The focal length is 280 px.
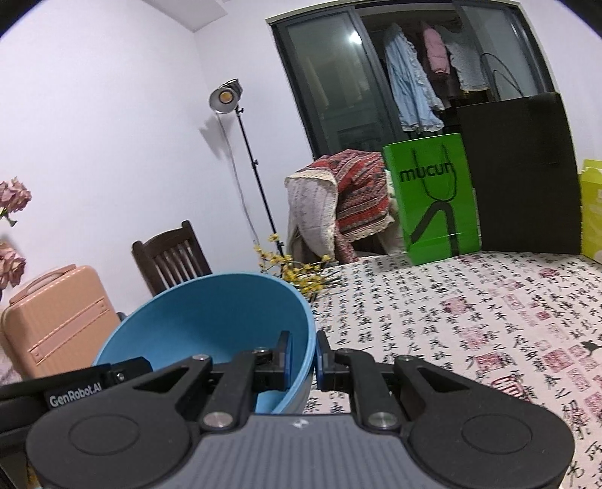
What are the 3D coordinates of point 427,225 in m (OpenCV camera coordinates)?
(0.280, -0.102, 0.575)

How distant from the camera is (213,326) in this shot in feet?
0.671

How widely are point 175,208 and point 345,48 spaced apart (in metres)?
1.784

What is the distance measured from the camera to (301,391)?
0.356 ft

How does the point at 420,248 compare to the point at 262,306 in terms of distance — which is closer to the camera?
the point at 262,306

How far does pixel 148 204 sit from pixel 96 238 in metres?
0.355

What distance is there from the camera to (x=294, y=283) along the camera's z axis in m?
0.608

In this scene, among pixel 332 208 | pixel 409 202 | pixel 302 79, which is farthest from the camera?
pixel 302 79

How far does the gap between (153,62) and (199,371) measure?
1.889 meters

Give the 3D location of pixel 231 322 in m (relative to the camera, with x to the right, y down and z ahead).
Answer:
(-0.053, 0.039, 0.203)

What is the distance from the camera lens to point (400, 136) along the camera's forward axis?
6.053 feet

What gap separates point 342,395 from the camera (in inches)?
12.34

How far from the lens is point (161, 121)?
122.9 cm

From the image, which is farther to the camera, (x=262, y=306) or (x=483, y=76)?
(x=483, y=76)

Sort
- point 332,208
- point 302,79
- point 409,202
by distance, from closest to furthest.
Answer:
1. point 409,202
2. point 332,208
3. point 302,79

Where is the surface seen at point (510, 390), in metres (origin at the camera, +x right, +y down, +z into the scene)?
(0.225, 0.129, 0.220)

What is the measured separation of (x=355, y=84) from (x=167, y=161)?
150.7cm

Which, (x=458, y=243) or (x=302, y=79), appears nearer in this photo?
(x=458, y=243)

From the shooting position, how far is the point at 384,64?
2.200 m

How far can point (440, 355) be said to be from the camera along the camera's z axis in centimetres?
32.0

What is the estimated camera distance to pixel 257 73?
1.719m

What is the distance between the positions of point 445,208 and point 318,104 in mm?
1762

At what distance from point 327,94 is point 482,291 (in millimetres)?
2002
